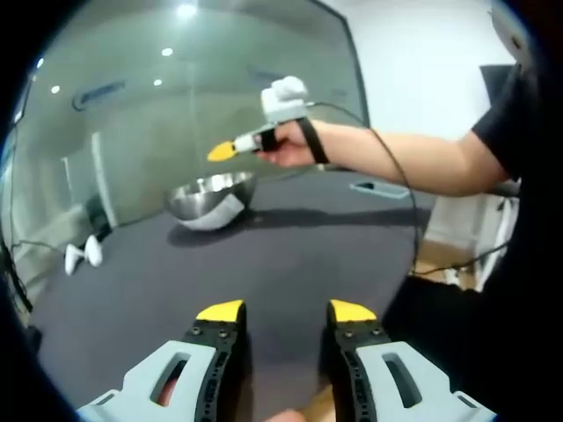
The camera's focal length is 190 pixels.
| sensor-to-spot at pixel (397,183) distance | 260 mm |
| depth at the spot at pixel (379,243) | 237 mm |
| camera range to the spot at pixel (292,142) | 293 mm |
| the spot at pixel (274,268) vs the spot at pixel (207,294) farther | The spot at pixel (274,268) |
